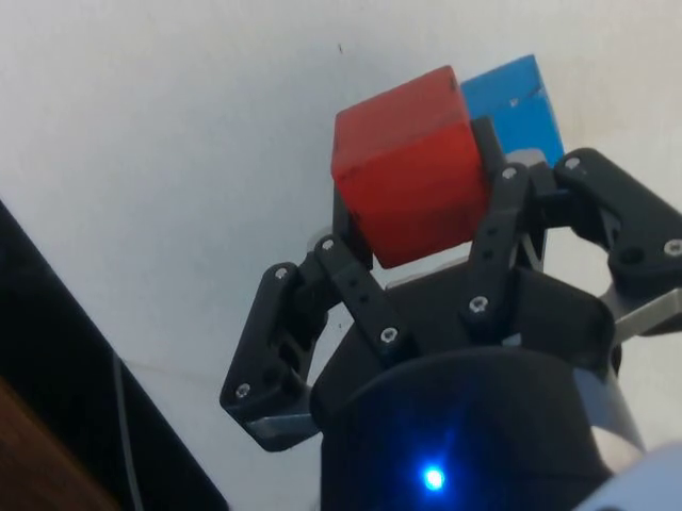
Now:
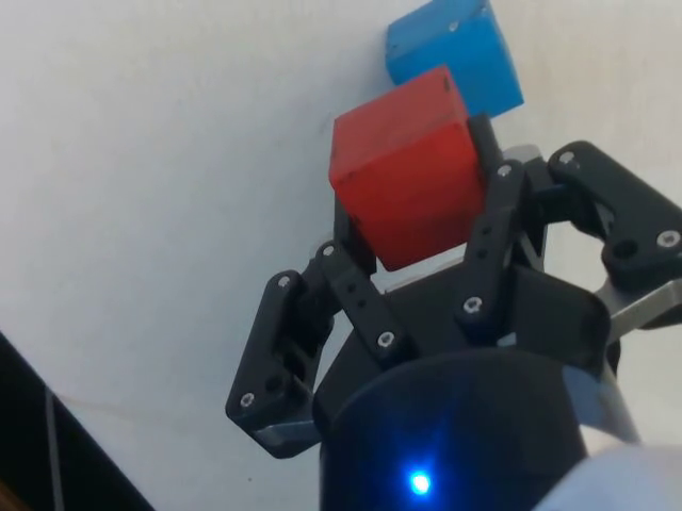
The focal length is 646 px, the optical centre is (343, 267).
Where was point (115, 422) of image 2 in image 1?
[171, 386]
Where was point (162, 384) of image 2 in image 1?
[217, 357]
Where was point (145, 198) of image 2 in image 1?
[227, 204]
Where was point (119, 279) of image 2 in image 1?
[194, 268]
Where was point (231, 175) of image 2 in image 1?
[304, 191]
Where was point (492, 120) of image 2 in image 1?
hidden
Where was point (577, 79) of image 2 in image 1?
[607, 137]
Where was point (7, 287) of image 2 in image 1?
[95, 268]
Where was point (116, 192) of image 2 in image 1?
[203, 198]
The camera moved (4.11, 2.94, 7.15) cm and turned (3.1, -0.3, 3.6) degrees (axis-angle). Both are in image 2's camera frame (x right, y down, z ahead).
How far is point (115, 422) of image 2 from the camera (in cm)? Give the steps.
Same point in image 1: (171, 386)
Lens distortion: small
Corrected for the turn = (171, 386) rotated by (-3.1, 0.3, -3.6) degrees = (182, 433)
Shift in x = 182 - 115 = 67 px
Pixels from centre = 182 - 343 = -161 px
Depth = (focal length * move right - pixels from centre * move ahead) / shift = (646 * 4.11 - (-161) * 7.15) / 67 = (2655.06 - (-1151.15)) / 67 = 3806.21 / 67 = 56.8 cm
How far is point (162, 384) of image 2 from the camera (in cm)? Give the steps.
Same point in image 1: (217, 357)
Lens distortion: small
Corrected for the turn = (217, 357) rotated by (-3.1, 0.3, -3.6) degrees = (226, 401)
Shift in x = 226 - 162 = 64 px
Pixels from centre = 226 - 343 = -117 px
Depth = (focal length * move right - pixels from centre * move ahead) / shift = (646 * 4.11 - (-117) * 7.15) / 64 = (2655.06 - (-836.55)) / 64 = 3491.61 / 64 = 54.6 cm
